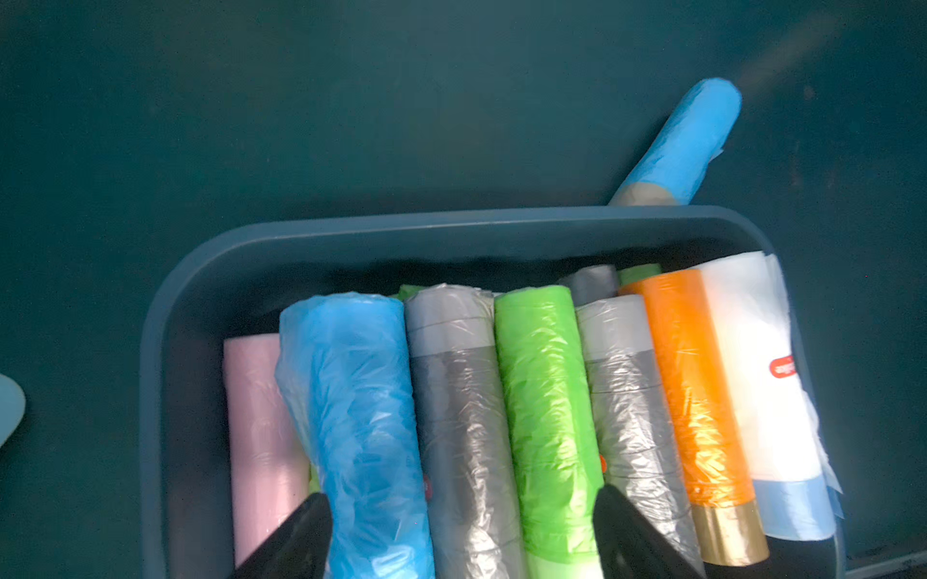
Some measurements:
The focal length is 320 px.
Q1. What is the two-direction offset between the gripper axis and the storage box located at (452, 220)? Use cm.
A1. To center the storage box located at (452, 220) on the tool axis, the gripper moves 0.2 centimetres to the left and 5.2 centimetres up.

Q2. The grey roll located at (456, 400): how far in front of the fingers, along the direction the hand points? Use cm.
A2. Moving straight along its axis, the tool tip reaches the level of the grey roll located at (456, 400) after 4.9 centimetres.

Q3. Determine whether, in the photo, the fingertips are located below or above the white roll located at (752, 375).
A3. The fingertips appear below the white roll located at (752, 375) in the photo.

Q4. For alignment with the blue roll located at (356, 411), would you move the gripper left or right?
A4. For alignment with the blue roll located at (356, 411), the direction of travel is left.

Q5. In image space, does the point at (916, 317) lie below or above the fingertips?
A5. The point at (916, 317) appears above the fingertips in the picture.

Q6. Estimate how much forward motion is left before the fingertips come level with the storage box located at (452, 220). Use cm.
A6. The forward offset of the storage box located at (452, 220) from the gripper's fingertips along the approach axis is 9.9 centimetres.

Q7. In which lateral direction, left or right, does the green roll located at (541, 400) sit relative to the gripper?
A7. Aligning the TCP with the green roll located at (541, 400) requires a shift to the right.

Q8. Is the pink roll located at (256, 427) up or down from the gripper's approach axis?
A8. In the end effector's frame, pointing straight at the pink roll located at (256, 427) requires the gripper to move down.

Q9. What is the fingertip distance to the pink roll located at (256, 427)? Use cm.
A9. Right now, the pink roll located at (256, 427) is 12.1 centimetres from the gripper tips.

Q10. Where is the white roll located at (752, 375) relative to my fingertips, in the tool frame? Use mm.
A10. In the gripper frame, the offset from the fingertips to the white roll located at (752, 375) is 162 millimetres to the right, 21 millimetres down and 80 millimetres forward.

